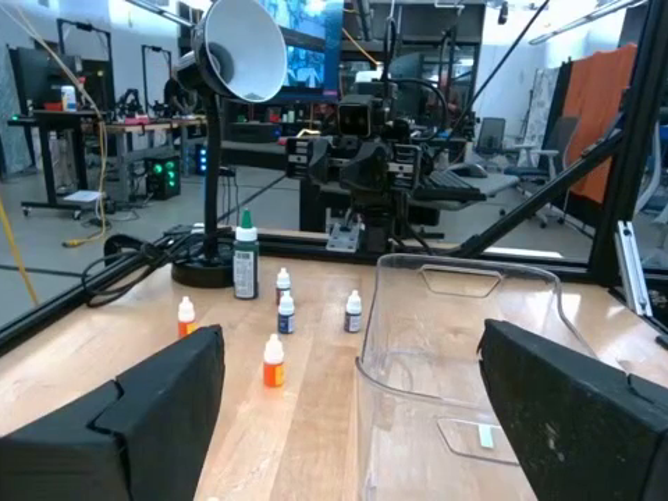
<question>am i left of the tiny orange bottle seen at (184, 319)
Yes or no?</question>
<answer>No.</answer>
<question>What's the approach-axis offset to the tiny orange bottle seen at (184, 319) from the fingertips?</question>
<answer>32.9 cm.</answer>
